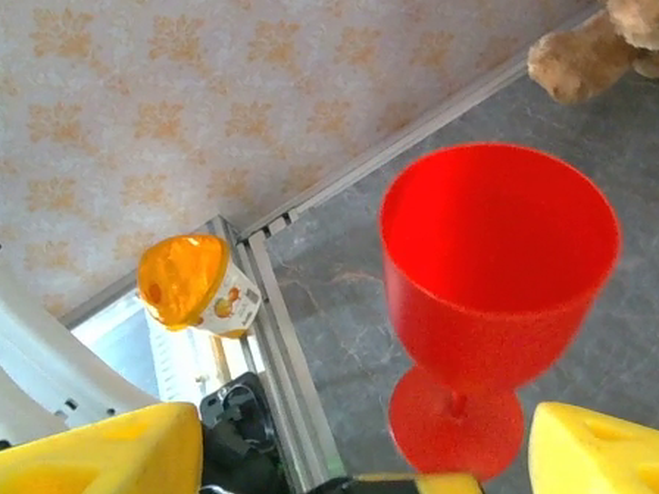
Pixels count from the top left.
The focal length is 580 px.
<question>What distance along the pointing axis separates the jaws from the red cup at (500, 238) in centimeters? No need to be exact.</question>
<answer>14 centimetres</answer>
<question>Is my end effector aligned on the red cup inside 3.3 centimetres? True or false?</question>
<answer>False</answer>
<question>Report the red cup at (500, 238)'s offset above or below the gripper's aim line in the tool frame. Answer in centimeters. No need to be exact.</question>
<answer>4 centimetres down</answer>
